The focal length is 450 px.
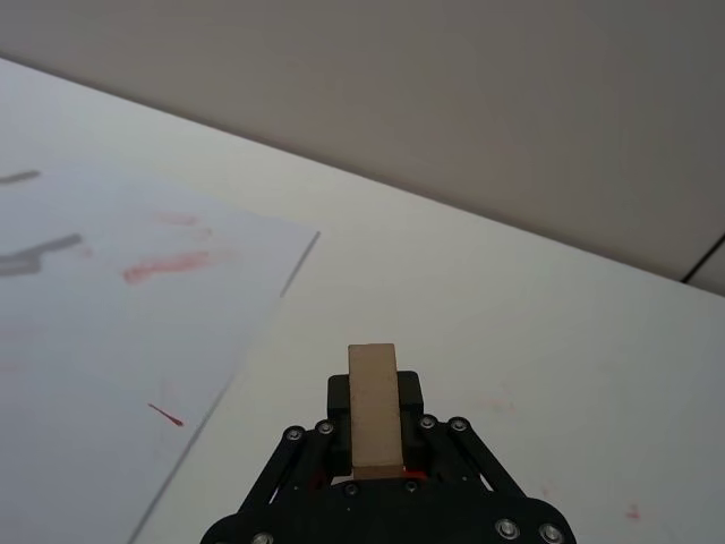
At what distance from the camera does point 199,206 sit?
0.335m

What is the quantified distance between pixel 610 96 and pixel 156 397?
36.8 cm

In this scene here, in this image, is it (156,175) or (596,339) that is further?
(156,175)

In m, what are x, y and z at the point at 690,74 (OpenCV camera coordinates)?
(0.228, -0.139, 0.309)

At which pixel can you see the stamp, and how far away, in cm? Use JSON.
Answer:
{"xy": [373, 391], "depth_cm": 15.2}

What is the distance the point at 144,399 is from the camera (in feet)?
0.760

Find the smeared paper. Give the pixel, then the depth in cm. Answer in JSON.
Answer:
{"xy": [103, 307], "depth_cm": 26.5}

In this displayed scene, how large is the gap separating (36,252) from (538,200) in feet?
1.276

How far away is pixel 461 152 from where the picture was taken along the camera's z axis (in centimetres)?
39.0

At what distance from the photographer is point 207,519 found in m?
0.197

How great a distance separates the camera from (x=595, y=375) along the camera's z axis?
29.8cm

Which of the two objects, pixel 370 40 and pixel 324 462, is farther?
pixel 370 40

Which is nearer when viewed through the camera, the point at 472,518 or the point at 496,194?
the point at 472,518

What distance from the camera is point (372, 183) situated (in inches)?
15.79

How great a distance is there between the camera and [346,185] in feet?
1.274

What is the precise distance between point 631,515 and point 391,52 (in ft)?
1.148

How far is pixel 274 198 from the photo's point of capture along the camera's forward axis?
14.07 inches

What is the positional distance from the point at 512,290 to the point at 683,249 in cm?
18.1

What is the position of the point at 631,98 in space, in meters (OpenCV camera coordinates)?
(0.199, -0.130, 0.328)
